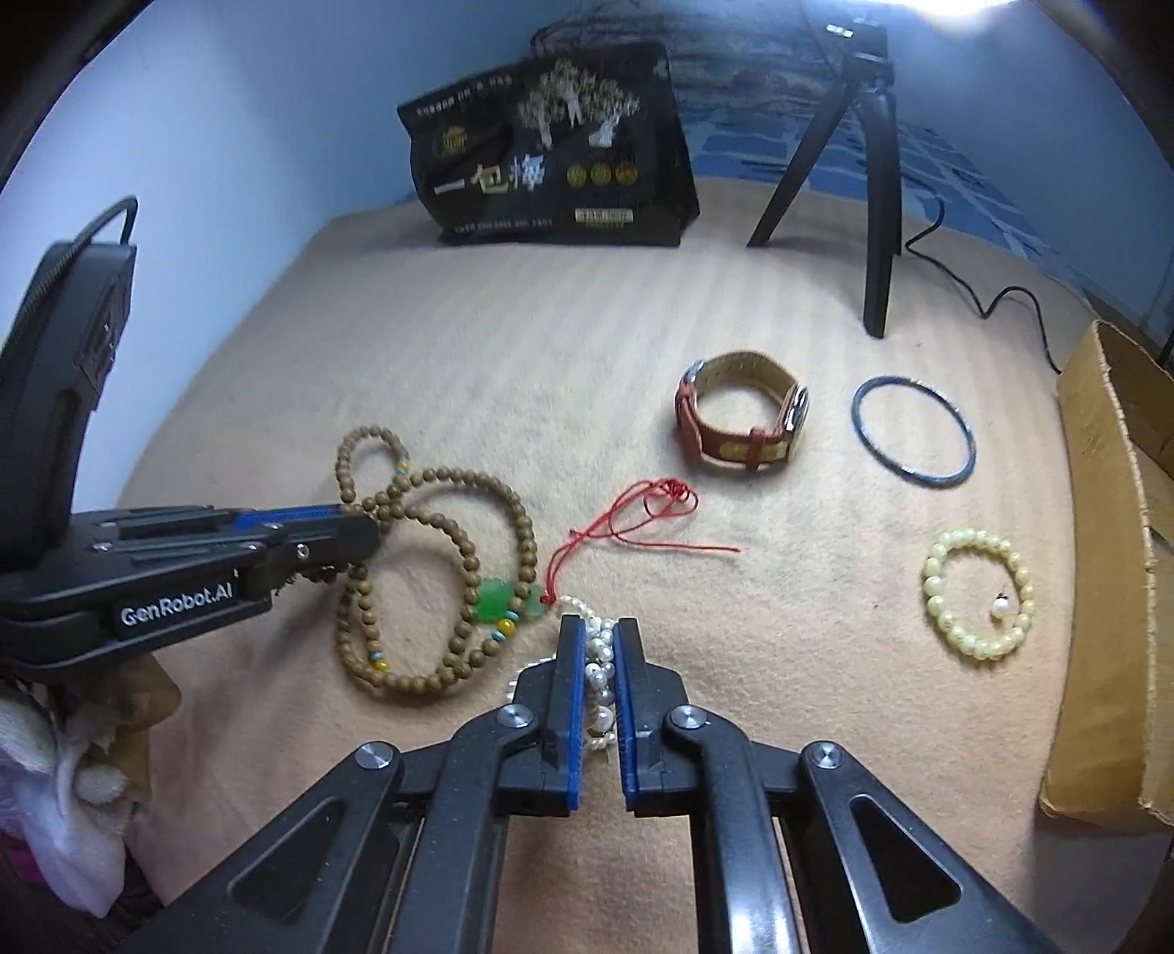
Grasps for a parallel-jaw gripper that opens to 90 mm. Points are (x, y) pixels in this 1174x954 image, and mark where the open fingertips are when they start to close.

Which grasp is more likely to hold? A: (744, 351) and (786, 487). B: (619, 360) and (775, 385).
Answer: A

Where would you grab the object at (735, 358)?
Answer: [[655, 401], [825, 426]]

